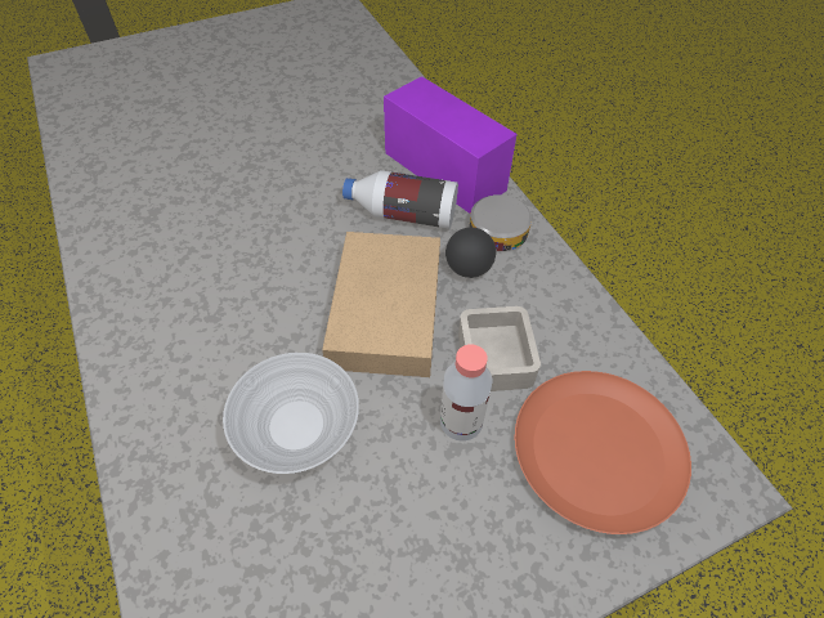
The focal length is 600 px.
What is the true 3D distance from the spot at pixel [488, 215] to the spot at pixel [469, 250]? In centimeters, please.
9.7 centimetres
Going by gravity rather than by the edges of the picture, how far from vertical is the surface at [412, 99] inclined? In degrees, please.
90 deg
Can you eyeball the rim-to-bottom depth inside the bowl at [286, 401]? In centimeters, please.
3.8 centimetres
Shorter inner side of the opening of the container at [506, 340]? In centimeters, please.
6.7 centimetres
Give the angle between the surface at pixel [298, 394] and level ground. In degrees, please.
38 deg
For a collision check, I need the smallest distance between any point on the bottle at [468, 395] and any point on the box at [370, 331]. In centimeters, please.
4.2 centimetres
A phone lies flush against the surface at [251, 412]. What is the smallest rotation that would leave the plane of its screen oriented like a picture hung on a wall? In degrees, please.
49 deg
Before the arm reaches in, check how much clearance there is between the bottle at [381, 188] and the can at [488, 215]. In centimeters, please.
2.6 centimetres
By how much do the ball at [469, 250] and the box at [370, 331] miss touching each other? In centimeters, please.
0.8 centimetres
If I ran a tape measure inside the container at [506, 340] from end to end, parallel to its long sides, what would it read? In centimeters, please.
7.8 centimetres
